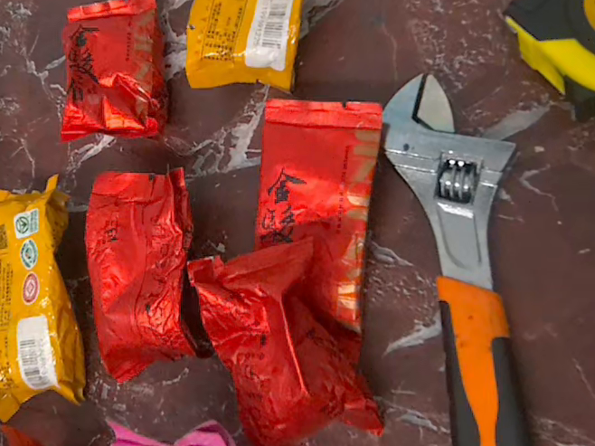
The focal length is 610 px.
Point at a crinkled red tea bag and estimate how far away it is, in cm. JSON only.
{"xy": [116, 93], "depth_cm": 31.8}
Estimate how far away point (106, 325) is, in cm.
29.2
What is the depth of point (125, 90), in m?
0.320
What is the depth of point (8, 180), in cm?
38.9
